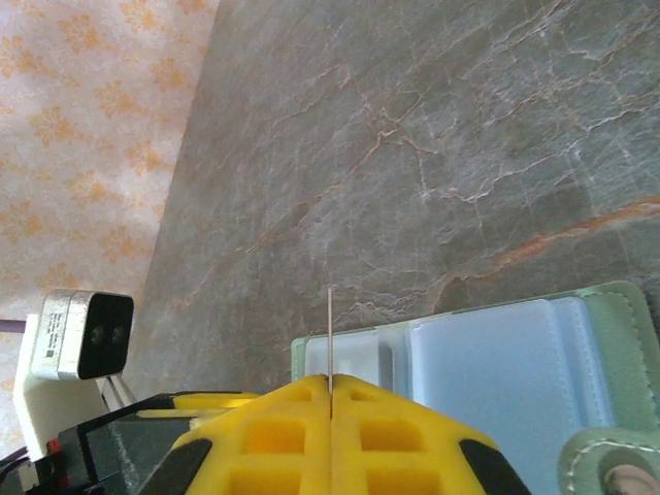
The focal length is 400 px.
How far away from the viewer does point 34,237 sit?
551mm

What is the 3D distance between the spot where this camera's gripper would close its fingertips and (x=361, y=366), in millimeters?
79

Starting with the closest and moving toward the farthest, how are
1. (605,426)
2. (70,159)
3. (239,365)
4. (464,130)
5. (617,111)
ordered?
(605,426) → (617,111) → (464,130) → (239,365) → (70,159)

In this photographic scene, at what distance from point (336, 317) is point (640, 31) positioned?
164 mm

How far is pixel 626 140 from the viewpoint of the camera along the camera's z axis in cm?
12.1

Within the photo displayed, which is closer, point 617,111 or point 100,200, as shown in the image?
point 617,111

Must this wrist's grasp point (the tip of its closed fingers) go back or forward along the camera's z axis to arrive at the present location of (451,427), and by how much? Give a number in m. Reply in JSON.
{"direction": "back", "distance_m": 0.026}

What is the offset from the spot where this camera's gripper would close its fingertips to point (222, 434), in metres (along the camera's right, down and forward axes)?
(-0.019, -0.004, -0.028)

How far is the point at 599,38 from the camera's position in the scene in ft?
0.442

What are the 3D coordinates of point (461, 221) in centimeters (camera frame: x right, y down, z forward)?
(5.1, -0.9, 16.2)

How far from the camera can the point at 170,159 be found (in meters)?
0.656

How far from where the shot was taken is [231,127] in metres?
0.421

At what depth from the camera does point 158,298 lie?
484mm

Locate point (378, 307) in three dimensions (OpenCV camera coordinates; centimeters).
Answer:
(2.1, 2.9, 18.7)

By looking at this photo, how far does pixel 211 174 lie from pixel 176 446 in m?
0.400

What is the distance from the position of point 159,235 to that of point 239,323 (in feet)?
1.048

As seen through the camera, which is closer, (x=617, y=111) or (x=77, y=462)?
(x=617, y=111)

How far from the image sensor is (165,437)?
16.4cm

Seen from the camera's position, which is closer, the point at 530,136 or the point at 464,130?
the point at 530,136

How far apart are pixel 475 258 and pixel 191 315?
302 mm

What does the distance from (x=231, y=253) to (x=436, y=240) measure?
215 mm

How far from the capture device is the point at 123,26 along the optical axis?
0.609 metres

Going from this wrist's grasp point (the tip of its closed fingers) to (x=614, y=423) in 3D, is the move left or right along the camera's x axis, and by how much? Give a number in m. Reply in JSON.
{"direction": "right", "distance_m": 0.069}

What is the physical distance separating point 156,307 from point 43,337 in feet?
1.011

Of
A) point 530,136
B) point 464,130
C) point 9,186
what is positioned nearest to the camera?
point 530,136

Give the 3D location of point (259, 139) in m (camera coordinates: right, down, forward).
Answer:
(-0.065, -0.091, 0.352)

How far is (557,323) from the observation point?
11.4 centimetres
